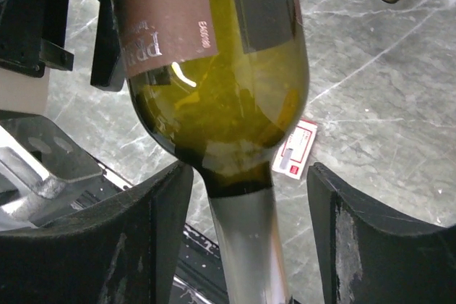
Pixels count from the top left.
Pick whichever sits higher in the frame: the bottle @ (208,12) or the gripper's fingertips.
In the frame, the bottle @ (208,12) appears higher than the gripper's fingertips.
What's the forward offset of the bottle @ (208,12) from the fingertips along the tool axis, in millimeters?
12 millimeters or so.
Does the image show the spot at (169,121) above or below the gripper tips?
In the image, the spot at (169,121) is above the gripper tips.
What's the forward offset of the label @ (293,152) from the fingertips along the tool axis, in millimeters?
149 millimeters or so.
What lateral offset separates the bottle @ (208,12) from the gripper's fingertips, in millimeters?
Probably 12 millimeters to the left.
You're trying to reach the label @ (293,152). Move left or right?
I'm going with right.
